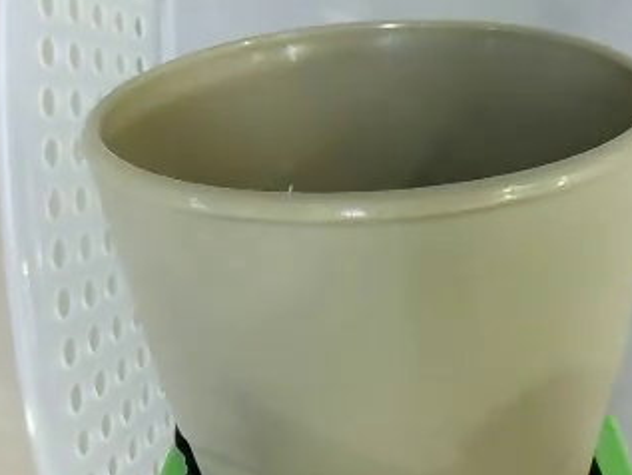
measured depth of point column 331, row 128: 5.0 in
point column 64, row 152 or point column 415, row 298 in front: Point column 415, row 298
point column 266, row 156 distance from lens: 5.0 in
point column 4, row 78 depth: 5.9 in
